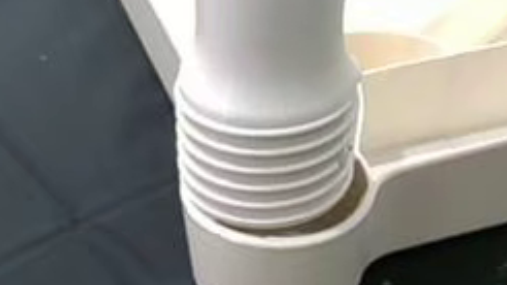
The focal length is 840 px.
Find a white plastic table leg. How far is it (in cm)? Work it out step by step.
Location: (266, 100)
Edges: (196, 9), (343, 9)
Size in pixels = 343 - 196 = 147 px
True size: about 3.5 cm
Depth = focal length * true size / size in pixels = 840 * 3.5 / 147 = 20.0 cm
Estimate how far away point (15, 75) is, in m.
0.37
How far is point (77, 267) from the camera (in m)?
0.28
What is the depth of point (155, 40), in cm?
34.6
